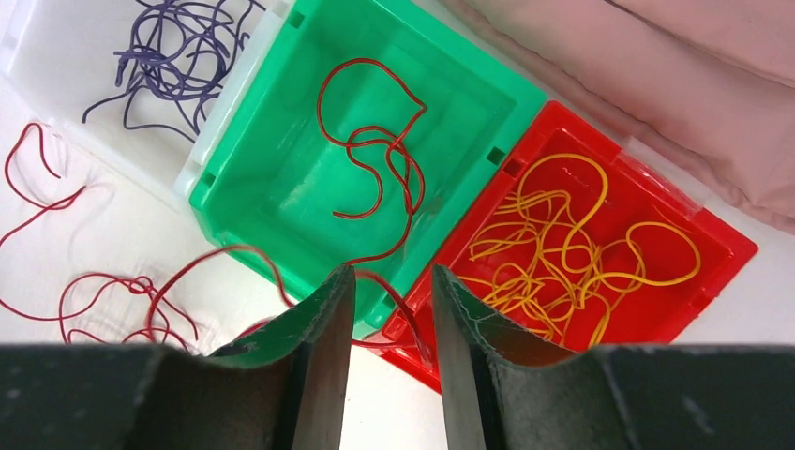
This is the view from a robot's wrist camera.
Would pulling the pink cloth at column 674, row 67 to the right bring it closer to the centre of the photo? Return JSON.
Answer: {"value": "no"}
Which side of centre, left or right, is the only one the part of the red plastic bin at column 655, row 311 is present in? Return JSON.
Answer: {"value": "right"}
To push the red plastic bin at column 655, row 311 off the farther of the photo's left and right edges, which side of it do I poke, left or right? Return JSON.
Answer: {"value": "right"}
Nudging the pink cloth at column 674, row 67 so it sits nearer the image's vertical centre line means moving it which way, right or left? Return JSON.
Answer: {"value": "left"}
